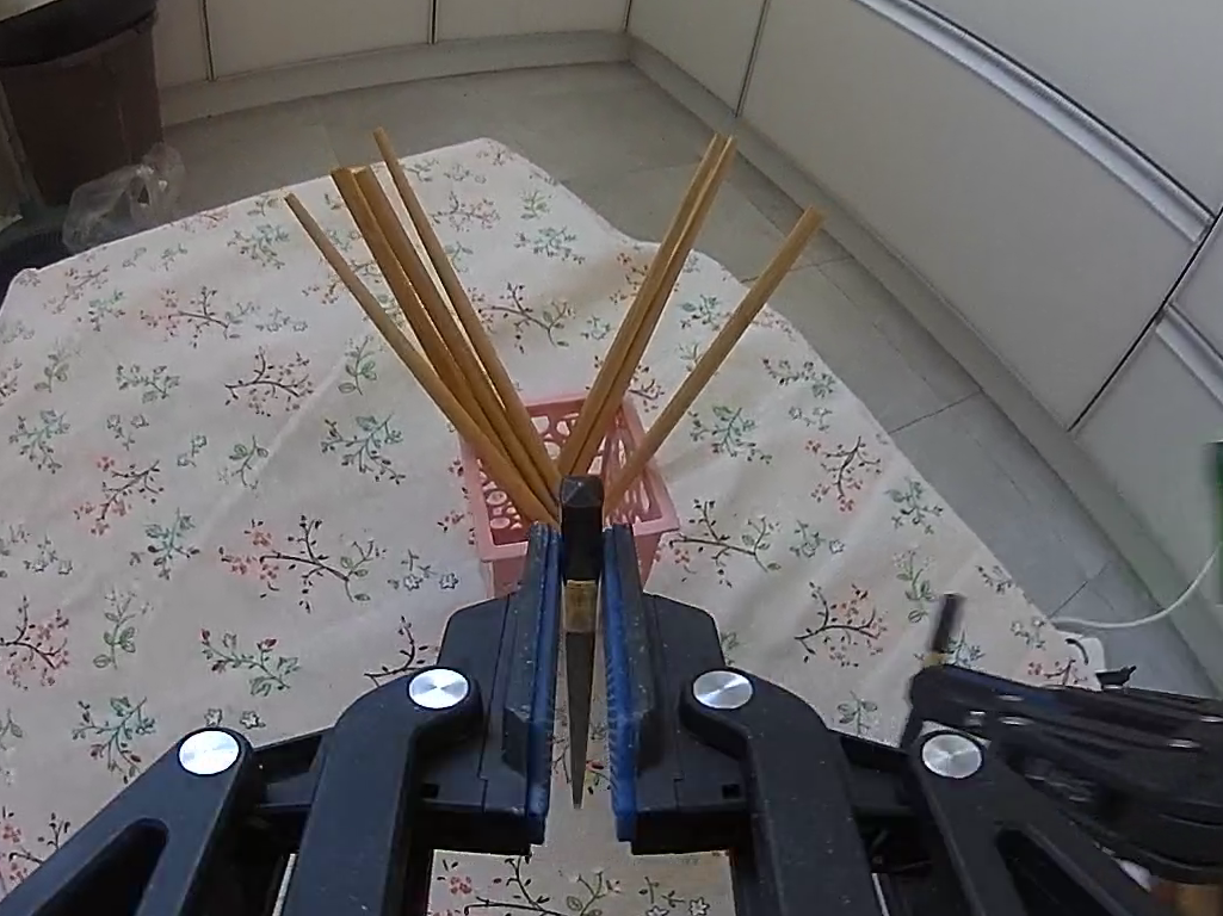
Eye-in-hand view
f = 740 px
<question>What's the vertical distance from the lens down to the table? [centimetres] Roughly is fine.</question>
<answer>34</answer>
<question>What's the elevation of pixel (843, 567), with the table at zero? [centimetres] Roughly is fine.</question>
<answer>0</answer>
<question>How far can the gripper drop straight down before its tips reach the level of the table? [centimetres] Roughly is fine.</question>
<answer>22</answer>
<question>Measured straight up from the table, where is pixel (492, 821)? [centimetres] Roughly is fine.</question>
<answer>26</answer>
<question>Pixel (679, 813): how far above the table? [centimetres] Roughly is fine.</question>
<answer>26</answer>
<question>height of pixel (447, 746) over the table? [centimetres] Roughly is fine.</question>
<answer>25</answer>
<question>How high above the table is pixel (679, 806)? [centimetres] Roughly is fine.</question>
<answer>26</answer>
